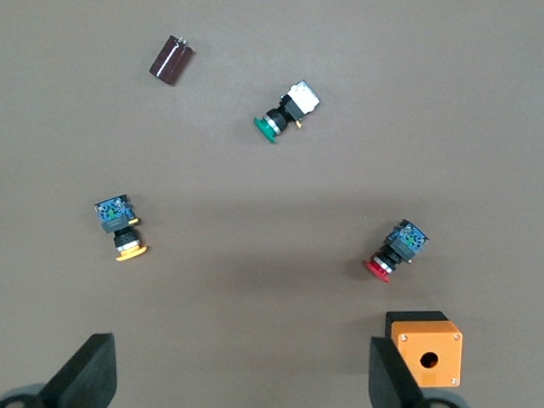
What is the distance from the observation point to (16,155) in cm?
54.8

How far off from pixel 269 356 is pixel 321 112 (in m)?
0.33

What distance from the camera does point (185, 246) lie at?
22.31 inches

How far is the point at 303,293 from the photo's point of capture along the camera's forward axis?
0.57 m

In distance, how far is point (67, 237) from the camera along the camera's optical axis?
0.57 meters

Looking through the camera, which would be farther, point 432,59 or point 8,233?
point 8,233

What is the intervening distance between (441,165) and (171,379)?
45.8 cm

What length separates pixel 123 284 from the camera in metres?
0.58

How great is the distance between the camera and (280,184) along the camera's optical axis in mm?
550

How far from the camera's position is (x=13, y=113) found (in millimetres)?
538

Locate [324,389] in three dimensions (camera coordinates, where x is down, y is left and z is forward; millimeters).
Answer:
(254, -71, 600)

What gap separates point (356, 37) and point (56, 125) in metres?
0.39

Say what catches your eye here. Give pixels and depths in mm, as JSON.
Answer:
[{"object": "button", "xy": [122, 229], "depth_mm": 540}]

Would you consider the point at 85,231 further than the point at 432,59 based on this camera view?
Yes

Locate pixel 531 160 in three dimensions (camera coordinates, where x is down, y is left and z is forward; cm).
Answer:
(-5.5, -32.7, 53.9)

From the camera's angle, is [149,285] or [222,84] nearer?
[222,84]

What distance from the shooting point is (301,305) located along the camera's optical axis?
579mm

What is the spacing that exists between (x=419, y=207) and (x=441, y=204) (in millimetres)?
29
